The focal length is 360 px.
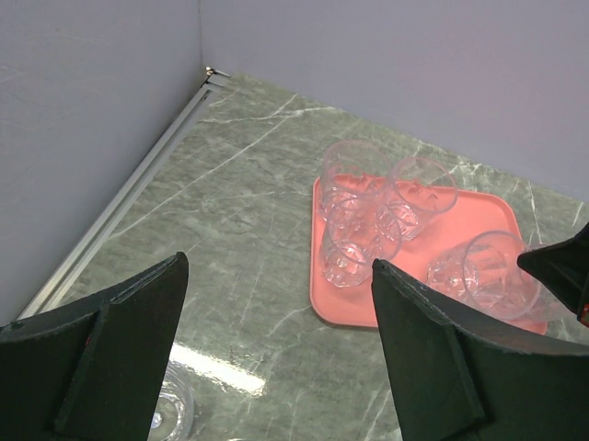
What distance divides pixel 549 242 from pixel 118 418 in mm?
617

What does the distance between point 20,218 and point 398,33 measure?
510mm

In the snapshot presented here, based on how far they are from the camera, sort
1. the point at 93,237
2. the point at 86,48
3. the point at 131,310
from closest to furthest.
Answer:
the point at 131,310
the point at 86,48
the point at 93,237

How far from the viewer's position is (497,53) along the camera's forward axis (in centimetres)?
46.6

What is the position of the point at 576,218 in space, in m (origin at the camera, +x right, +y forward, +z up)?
(0.452, 0.568, 0.007)

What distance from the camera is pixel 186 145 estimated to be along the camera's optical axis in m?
0.525

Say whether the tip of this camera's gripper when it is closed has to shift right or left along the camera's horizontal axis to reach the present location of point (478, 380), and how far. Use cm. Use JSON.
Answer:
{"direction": "right", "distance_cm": 3.9}

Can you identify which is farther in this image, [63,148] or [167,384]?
[63,148]

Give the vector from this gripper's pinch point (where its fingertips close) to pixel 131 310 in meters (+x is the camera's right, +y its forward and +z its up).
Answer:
(-0.039, -0.050, -0.007)

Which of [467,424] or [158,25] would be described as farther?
[158,25]

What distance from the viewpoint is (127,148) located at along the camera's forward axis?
497mm

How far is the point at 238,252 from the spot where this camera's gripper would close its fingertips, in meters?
0.309

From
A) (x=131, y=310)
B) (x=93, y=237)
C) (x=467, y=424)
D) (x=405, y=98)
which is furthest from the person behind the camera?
(x=405, y=98)

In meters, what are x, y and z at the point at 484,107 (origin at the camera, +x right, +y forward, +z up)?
(0.283, 0.529, 0.172)

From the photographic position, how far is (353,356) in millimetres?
406

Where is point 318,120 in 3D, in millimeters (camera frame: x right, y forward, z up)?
(42, 592, 168)

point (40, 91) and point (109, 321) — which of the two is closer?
point (109, 321)

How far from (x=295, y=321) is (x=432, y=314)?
34.3cm

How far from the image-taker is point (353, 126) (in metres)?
0.598

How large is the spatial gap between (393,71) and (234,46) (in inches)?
10.29

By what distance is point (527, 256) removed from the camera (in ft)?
1.131

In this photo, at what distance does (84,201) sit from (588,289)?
0.527 metres

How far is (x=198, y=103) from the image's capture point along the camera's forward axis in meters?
0.597

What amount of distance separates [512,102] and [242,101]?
40.5cm

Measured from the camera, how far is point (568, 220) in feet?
1.848

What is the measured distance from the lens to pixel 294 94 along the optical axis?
616 millimetres

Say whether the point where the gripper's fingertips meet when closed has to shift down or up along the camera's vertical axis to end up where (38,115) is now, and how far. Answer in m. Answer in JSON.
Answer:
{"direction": "up", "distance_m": 0.122}
